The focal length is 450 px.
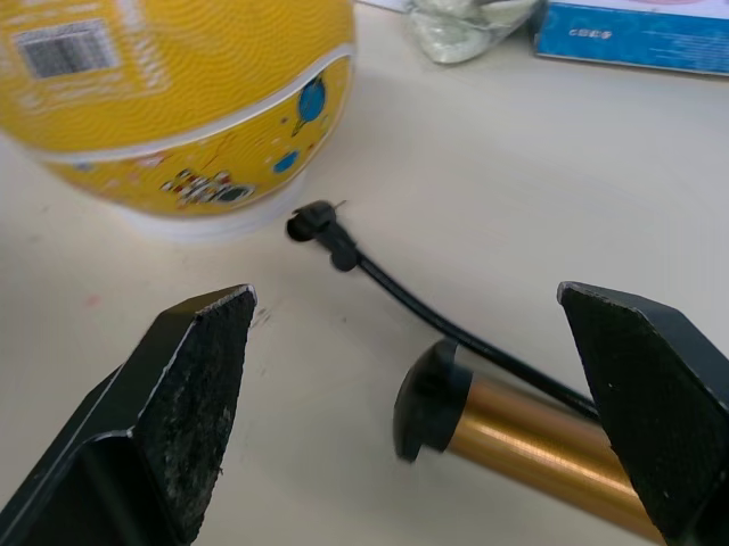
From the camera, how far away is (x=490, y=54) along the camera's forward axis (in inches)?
16.32

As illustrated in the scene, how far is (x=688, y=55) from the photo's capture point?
15.14 inches

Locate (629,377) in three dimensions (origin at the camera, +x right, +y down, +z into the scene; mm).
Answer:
(45, 19, 76)

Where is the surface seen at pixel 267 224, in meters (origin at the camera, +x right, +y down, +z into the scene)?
(-0.058, -0.026, 0.258)

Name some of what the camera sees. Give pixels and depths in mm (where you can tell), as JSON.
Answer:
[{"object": "hand pump", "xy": [535, 444], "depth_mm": 155}, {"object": "needle", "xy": [338, 207]}]

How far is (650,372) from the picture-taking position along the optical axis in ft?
0.231

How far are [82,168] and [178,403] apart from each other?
0.476ft

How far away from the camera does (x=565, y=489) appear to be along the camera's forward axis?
0.500 feet

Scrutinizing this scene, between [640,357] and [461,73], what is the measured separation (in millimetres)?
368

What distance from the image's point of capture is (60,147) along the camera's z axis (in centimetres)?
16.1

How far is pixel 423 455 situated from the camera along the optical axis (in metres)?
0.181

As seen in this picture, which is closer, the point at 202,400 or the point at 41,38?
the point at 202,400

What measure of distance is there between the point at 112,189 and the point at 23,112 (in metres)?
0.039

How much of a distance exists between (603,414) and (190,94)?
15.6cm

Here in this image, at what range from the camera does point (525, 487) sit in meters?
0.174

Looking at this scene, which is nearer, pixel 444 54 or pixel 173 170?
pixel 173 170

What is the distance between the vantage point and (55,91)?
14.6 cm

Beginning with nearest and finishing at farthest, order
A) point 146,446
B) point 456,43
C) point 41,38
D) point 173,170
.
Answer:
point 146,446 < point 41,38 < point 173,170 < point 456,43
